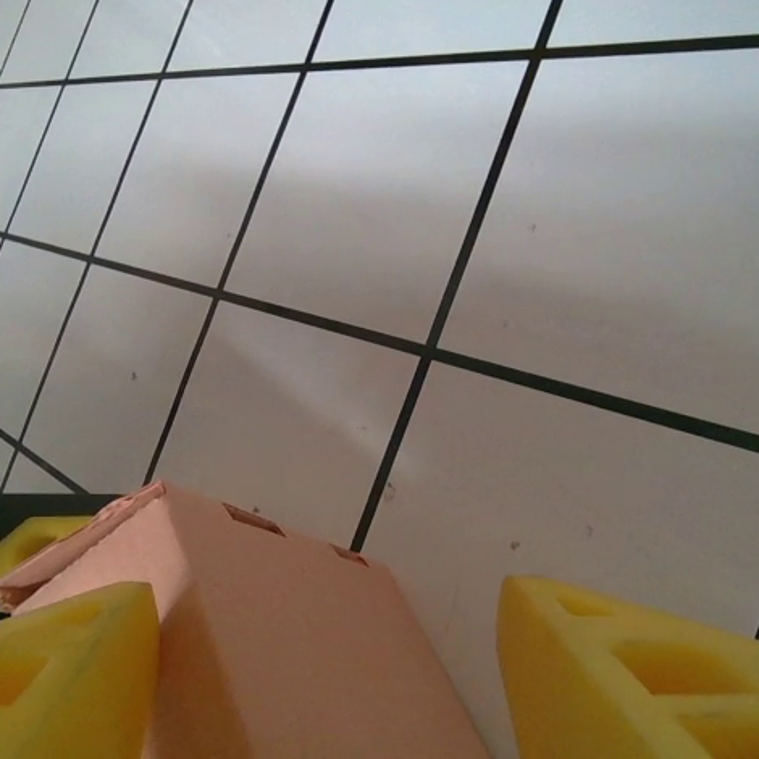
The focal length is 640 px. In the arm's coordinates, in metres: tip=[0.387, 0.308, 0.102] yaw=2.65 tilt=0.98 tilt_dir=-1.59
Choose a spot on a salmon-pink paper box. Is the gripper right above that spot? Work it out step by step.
Salmon-pink paper box: pixel (297, 654)
Spot straight below the gripper: (525, 614)
Gap right in the picture ≈ -0.011 m
Gap up in the picture ≈ -0.006 m
Picture right, in the arm's axes = (cos(yaw), sin(yaw)) = (cos(2.65), sin(2.65)) = (-0.882, 0.472)
Picture up, in the arm's axes = (-sin(yaw), cos(yaw)) = (-0.472, -0.882)
Move = gap right × picture right + gap up × picture up = -0.011 × (-0.882, 0.472) + (-0.006) × (-0.472, -0.882) = (0.013, 0.000) m
New position = tip + move = (0.387, 0.308) + (0.013, 0.000) = (0.400, 0.308) m
Distance to move = √(0.013² + 0.000²) = 0.013 m
Lined up (within 0.02 m)? 0.013 < 0.02, so yes
